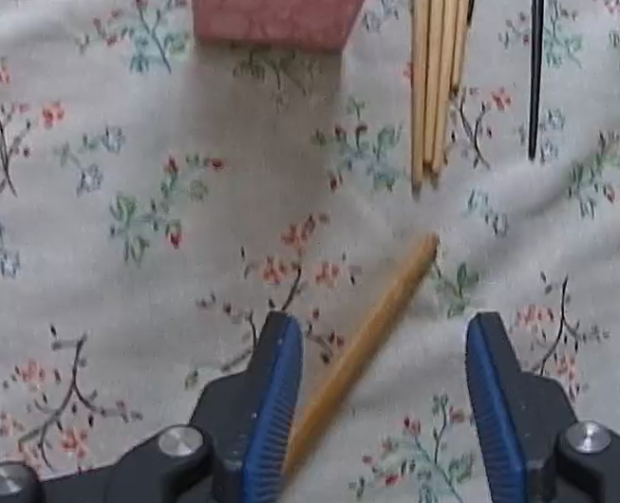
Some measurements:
**Question:** From where the camera stands, is the pale tablecloth located at <30, 157> or the spot at pixel <459, 98> closer?
**Answer:** pale tablecloth located at <30, 157>

**Question:** Camera-to-spot at pixel <291, 222> range, in cm?
**Answer:** 22.8

**Question:** Roughly how far is the spot at pixel <459, 98> from the pale tablecloth located at <30, 157> in the actual scene, in cm?
**Answer:** 18.8

**Question:** Camera-to-spot at pixel <446, 252> range, in cm?
**Answer:** 23.4

